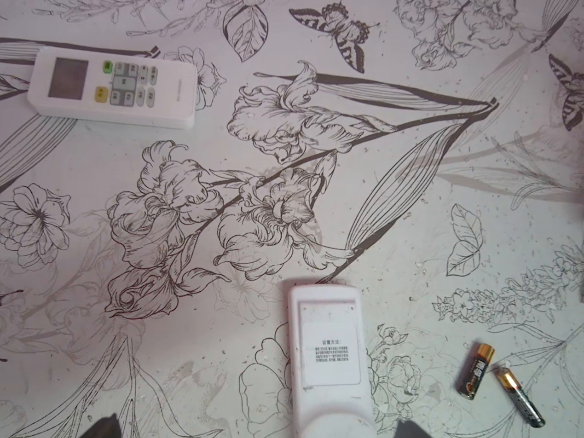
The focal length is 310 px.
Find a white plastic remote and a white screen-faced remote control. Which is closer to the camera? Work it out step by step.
White plastic remote: at (335, 432), depth: about 20.8 cm
White screen-faced remote control: at (83, 85), depth: about 25.4 cm
Depths: 20.8 < 25.4
Answer: white plastic remote
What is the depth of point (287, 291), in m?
0.25
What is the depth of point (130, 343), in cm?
22.6
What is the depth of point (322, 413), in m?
0.21
